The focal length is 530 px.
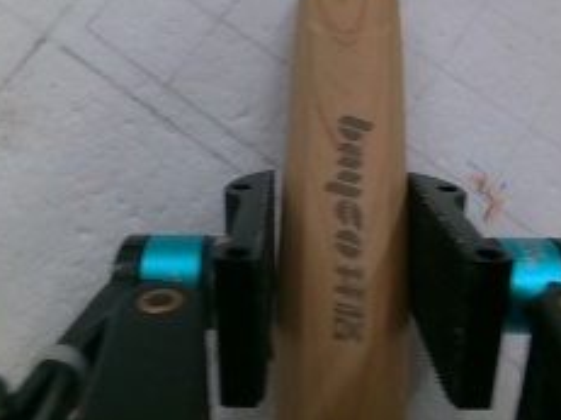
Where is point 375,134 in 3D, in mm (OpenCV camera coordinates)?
(15, -12, 84)

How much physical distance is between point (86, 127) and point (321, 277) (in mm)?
70

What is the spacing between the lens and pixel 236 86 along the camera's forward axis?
12.0 cm

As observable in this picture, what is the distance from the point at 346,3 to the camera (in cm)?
9.0

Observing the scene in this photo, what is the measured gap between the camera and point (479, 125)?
118 millimetres

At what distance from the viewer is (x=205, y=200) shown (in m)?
0.12

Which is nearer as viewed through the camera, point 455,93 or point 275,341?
point 275,341

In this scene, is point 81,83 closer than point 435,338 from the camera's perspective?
No

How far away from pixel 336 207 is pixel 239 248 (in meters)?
0.02

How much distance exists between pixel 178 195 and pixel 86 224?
0.02 metres

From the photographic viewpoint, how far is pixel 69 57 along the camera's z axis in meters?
0.12

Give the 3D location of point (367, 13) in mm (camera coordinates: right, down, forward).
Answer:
(15, -34, 90)

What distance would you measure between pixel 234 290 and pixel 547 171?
82 mm

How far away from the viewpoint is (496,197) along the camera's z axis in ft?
0.38

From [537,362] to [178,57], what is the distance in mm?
96

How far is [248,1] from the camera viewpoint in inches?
4.83

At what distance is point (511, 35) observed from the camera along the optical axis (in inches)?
4.74

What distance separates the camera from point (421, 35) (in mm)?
121

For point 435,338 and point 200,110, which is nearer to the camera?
point 435,338

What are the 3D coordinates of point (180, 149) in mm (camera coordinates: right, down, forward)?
(-22, -14, 118)
